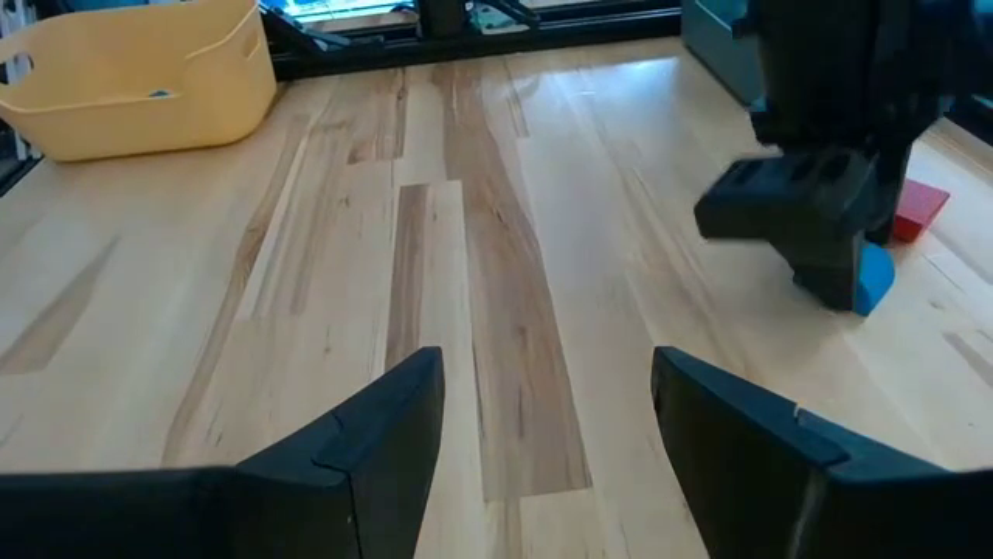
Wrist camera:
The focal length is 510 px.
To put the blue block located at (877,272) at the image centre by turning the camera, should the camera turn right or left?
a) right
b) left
a)
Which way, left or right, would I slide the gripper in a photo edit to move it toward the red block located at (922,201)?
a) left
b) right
b)
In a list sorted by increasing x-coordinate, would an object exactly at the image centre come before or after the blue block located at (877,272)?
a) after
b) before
b)
